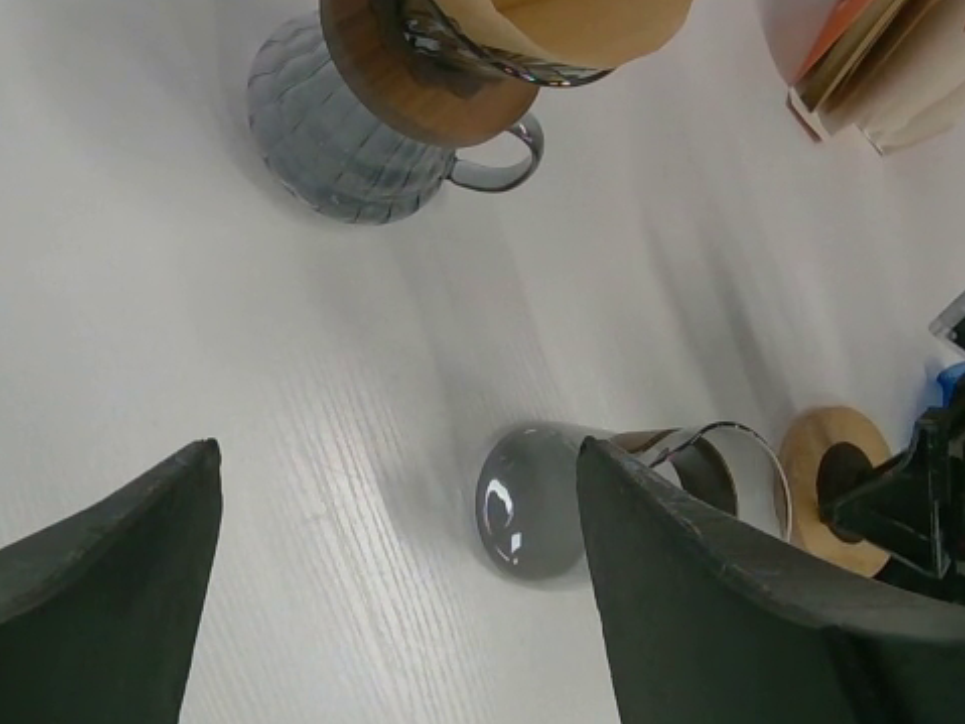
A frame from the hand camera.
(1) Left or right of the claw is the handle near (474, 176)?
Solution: right
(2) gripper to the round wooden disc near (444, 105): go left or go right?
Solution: right
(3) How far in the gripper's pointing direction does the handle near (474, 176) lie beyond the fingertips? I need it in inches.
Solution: 10.0 in
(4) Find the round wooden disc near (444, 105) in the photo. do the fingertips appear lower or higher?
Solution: lower
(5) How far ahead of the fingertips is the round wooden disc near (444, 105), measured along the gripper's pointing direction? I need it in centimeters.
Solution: 19.5 cm
